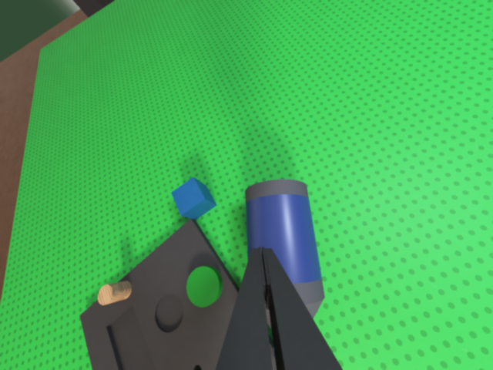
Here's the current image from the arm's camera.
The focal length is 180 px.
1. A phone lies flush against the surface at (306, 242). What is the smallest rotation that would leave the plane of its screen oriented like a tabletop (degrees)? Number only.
47
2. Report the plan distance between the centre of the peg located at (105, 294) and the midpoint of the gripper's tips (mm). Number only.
207
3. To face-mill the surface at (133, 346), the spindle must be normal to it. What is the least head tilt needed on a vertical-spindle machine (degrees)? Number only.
0
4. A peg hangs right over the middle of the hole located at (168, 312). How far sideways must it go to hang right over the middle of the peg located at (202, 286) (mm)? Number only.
56
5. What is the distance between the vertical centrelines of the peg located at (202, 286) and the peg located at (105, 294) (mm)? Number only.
118
